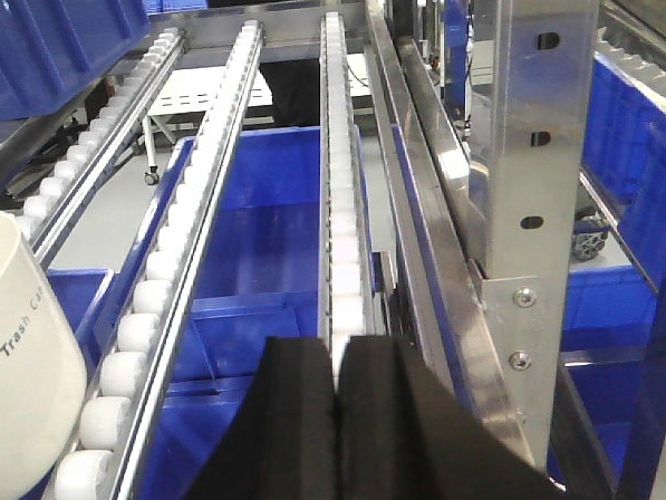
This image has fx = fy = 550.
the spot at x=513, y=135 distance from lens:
28.9 centimeters
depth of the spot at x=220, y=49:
101.9 centimeters
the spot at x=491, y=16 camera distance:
27.0 centimeters
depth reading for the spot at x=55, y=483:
28.5 centimeters
